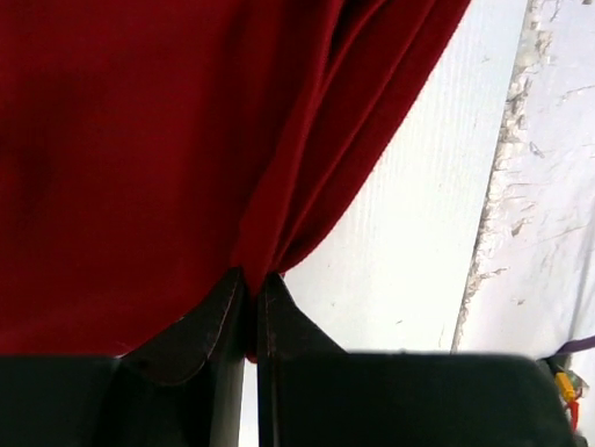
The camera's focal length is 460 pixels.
[request] Which is the far one, the surface at (x=277, y=268) or the surface at (x=136, y=196)?
[reply] The surface at (x=277, y=268).
[request] Which is the far one, the surface at (x=575, y=271) or the surface at (x=116, y=96)?
[reply] The surface at (x=575, y=271).
[request] Which is the far one, the surface at (x=157, y=258) or the surface at (x=565, y=175)?
[reply] The surface at (x=565, y=175).
[request] What's the camera's distance to the surface at (x=6, y=17) in centimetres? A rough figure will do.
[reply] Approx. 11 cm.
[request] Say how far the surface at (x=136, y=196) is from the surface at (x=6, y=17). Measure in centimetres. A rough figure will do.
[reply] Approx. 6 cm.
